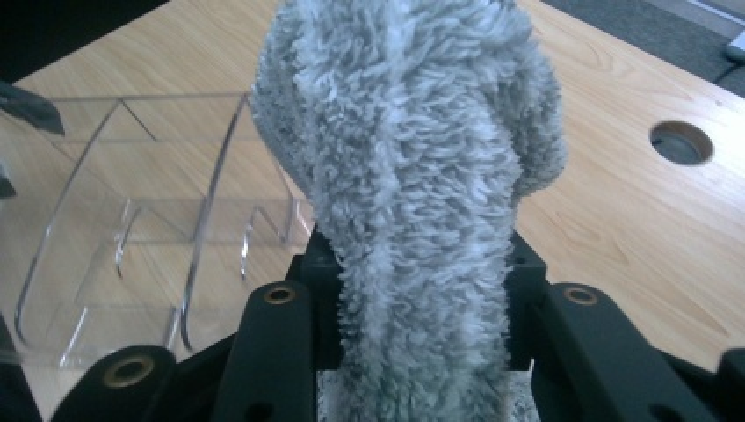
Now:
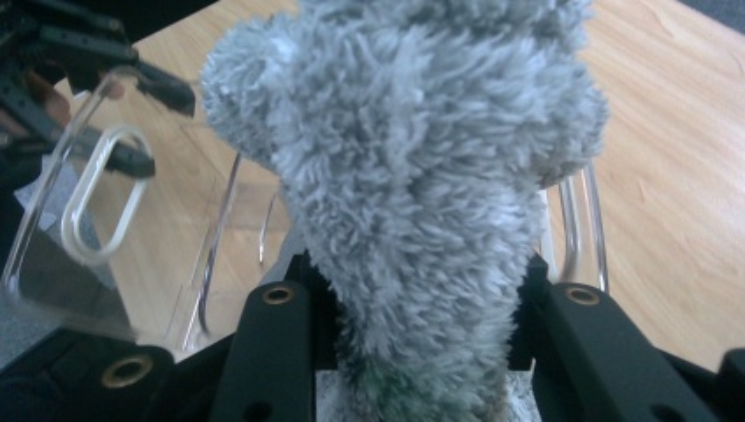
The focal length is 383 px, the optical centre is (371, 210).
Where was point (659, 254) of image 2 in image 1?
[535, 229]
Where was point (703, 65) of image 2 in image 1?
[568, 57]
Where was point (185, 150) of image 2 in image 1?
[80, 177]
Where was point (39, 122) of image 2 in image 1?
out of view
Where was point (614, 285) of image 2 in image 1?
hidden
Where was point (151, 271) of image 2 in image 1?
[42, 303]
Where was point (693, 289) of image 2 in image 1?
[564, 258]
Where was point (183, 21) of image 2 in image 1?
[79, 49]
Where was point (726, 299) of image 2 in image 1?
[591, 264]
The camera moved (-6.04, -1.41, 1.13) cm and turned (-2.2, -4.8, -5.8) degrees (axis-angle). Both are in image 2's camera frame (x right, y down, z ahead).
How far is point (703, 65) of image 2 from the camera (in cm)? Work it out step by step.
In image 1: (568, 57)
Lens distortion: small
Corrected for the turn = (568, 57) rotated by (2.2, 4.8, 5.8) degrees = (631, 55)
Shift in x = 631 − 703 = -72 px
Pixels from centre = 631 − 371 = 260 px
Depth = (focal length × move right − pixels from centre × move ahead) ÷ shift = (383 × (-6.04) − 260 × 1.13) ÷ (-72) = (-2313.32 − 293.8) ÷ (-72) = -2607.12 ÷ (-72) = 36.2 cm
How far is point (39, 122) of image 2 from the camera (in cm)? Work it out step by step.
In image 1: out of view, so can't triangulate
Depth ≈ 20.0 cm
